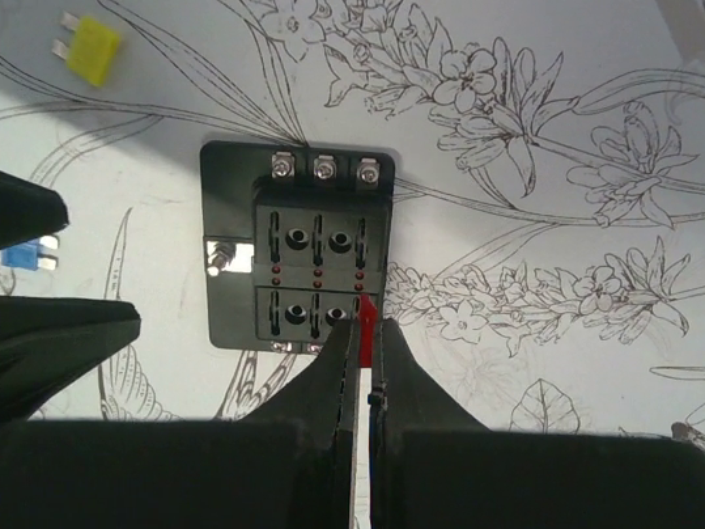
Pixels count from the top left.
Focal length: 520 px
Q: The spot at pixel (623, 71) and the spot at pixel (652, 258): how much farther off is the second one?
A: 26mm
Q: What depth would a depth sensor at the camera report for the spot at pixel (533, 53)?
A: 173mm
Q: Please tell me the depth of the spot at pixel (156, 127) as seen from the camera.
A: 188mm
